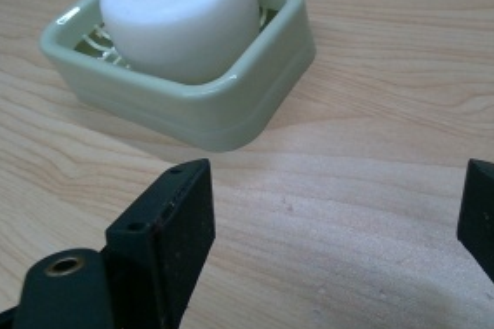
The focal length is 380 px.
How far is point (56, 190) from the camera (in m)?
0.17
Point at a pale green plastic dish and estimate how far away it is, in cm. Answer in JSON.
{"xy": [214, 114], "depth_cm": 15.1}
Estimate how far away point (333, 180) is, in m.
0.15
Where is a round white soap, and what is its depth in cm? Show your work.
Pixel: (180, 6)
Endpoints: (105, 22), (258, 22)
Span in pixels = 258 - 105 = 153 px
Physical span ≈ 6.2 cm
Distance from the camera = focal length · physical span / span in pixels = 380 · 6.2 / 153 = 15.4 cm
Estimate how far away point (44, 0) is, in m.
0.28
